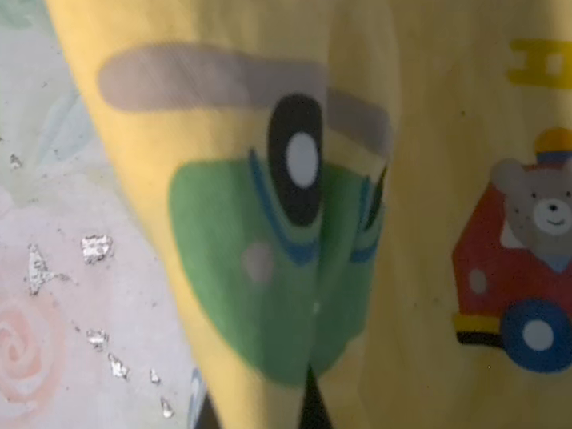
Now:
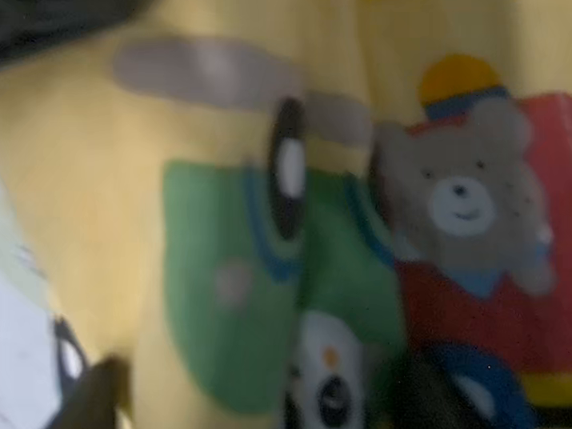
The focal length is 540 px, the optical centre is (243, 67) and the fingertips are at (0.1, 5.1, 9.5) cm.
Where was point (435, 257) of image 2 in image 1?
[533, 246]
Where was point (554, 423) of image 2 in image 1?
out of view
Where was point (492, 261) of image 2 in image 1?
[567, 251]
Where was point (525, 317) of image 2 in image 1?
out of view
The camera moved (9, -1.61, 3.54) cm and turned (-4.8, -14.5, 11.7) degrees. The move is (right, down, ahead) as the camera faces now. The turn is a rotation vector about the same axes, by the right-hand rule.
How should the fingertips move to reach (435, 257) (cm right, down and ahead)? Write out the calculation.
Same point in image 1: (533, 246)
Lens distortion: small
Without the rotation = (533, 246) rotated by (4.8, 14.5, -11.7) degrees = (766, 140)
Disparity in x = 766 - 435 = 331 px
Pixels from centre = 766 - 243 = 523 px
Depth = (focal length × move right - pixels from centre × move ahead) / disparity = (540 × 9 - 523 × 3.54) / 331 = (4860 - 1851.42) / 331 = 3008.58 / 331 = 9.1 cm
Right of the camera ≈ 3.2 cm
Down from the camera ≈ 3.0 cm
Offset = (right, down, depth) - fingertips = (3.2, 3.0, 9.1) - (0.1, 5.1, 9.5) = (3.1, -2.1, -0.4) cm
Between the fingers? no
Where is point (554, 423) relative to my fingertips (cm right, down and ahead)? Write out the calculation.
Same point in image 1: out of view, so can't triangulate
Depth by eye ≈ 8.5 cm
Right of the camera ≈ 4.9 cm
Down from the camera ≈ 5.2 cm
Offset = (right, down, depth) - fingertips = (4.9, 5.2, 8.5) - (0.1, 5.1, 9.5) = (4.8, 0.1, -1.0) cm
Between the fingers? maybe
